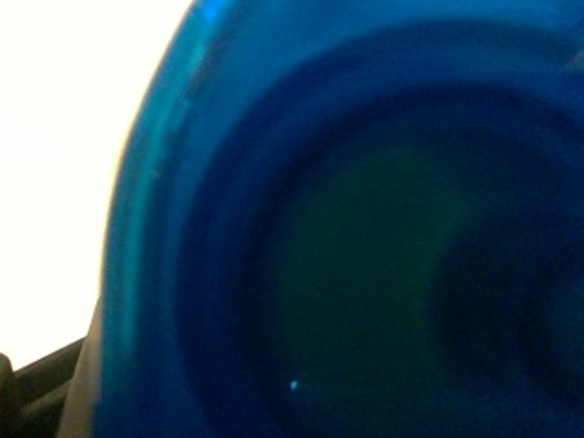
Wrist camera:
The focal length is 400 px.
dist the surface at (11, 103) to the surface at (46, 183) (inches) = 2.3
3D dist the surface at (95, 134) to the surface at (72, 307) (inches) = 4.0
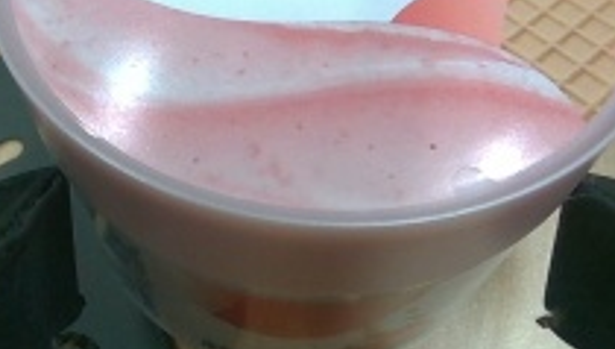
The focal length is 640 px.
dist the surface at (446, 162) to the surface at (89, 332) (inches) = 4.7
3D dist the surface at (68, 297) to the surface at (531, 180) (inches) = 2.5
